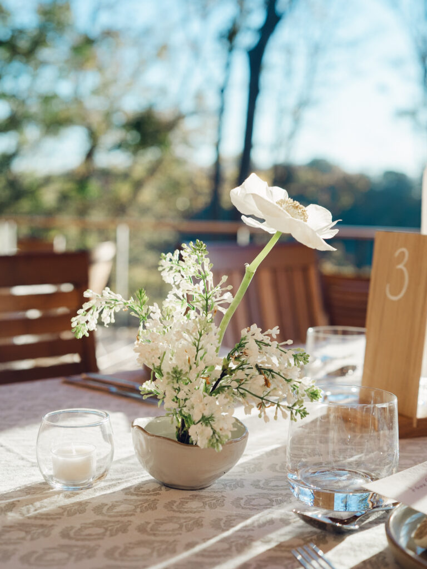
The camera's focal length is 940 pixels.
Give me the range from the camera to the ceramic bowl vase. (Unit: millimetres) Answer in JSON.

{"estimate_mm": 812}

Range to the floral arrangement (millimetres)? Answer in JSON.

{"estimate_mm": 788}

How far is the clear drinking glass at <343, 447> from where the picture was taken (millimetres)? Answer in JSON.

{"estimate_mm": 791}

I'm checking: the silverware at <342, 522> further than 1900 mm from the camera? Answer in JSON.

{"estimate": false}

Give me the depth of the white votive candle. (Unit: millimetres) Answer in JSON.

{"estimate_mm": 825}

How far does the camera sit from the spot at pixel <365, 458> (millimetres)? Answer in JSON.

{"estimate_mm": 796}

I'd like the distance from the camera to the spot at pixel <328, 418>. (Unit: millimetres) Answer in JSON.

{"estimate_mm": 783}

